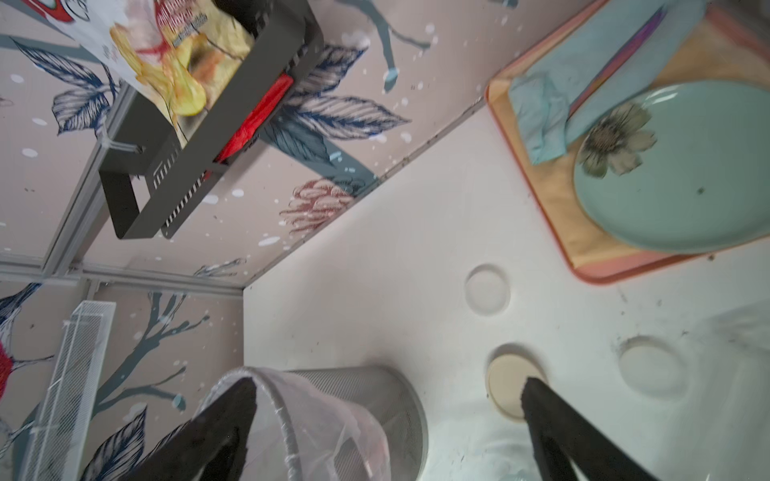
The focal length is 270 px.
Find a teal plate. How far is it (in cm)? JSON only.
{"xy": [688, 203], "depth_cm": 31.0}
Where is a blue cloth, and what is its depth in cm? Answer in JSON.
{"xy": [544, 92], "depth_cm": 42.3}
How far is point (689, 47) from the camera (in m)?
0.34
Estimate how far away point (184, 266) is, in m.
0.78
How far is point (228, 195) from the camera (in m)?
0.61
